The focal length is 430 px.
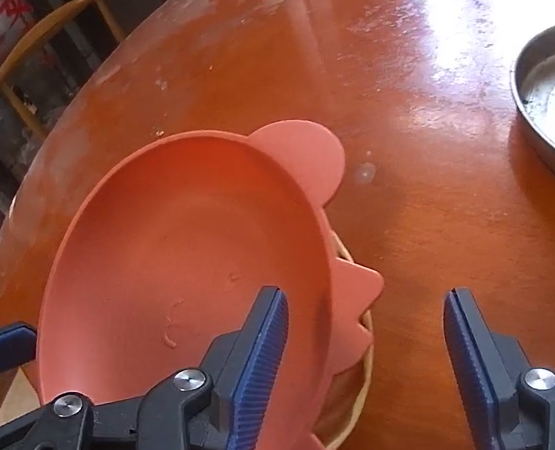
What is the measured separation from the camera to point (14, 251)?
299 millimetres

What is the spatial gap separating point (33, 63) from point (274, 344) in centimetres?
177.4

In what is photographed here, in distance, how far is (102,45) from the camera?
1.620 m

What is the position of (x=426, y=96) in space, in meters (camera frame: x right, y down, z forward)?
(0.084, -0.074, 0.224)

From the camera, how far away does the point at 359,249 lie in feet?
0.609

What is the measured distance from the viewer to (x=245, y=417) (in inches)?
3.26

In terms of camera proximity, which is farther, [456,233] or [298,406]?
[456,233]

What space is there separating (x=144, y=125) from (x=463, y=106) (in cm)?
23.4

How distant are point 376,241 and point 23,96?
1655 mm

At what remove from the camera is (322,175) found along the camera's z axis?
6.06 inches

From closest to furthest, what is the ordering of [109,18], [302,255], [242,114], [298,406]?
1. [298,406]
2. [302,255]
3. [242,114]
4. [109,18]

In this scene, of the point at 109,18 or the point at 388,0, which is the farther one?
the point at 109,18

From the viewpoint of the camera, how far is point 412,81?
235 millimetres

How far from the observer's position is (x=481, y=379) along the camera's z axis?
0.250 ft

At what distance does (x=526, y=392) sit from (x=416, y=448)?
0.253 ft

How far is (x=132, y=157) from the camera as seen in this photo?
0.629 ft

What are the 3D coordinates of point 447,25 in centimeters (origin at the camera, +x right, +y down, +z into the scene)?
(11.5, -14.1, 25.8)

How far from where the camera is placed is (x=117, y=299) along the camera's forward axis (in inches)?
7.21

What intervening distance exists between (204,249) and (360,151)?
9.7 centimetres

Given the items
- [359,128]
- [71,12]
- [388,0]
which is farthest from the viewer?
[71,12]

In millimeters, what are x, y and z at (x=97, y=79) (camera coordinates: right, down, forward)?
(-204, -151, 421)

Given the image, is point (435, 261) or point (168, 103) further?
point (168, 103)

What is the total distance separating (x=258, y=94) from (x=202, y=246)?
0.141m
